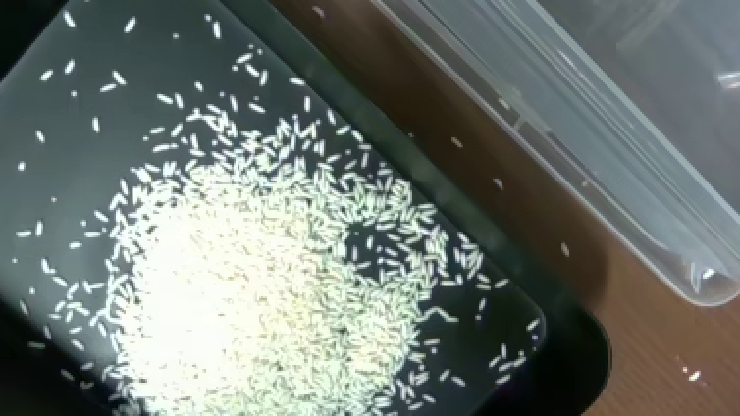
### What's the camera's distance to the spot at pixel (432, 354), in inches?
11.3 inches.

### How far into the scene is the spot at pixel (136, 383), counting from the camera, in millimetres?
About 273 millimetres from the camera.

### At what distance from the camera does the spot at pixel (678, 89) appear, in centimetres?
It's about 28.1 centimetres away.

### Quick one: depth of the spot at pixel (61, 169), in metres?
0.256 metres or so.

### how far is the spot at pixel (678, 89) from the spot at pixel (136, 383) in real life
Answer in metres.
Around 0.265 metres, point to point.

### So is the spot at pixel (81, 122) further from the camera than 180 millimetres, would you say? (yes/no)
Yes

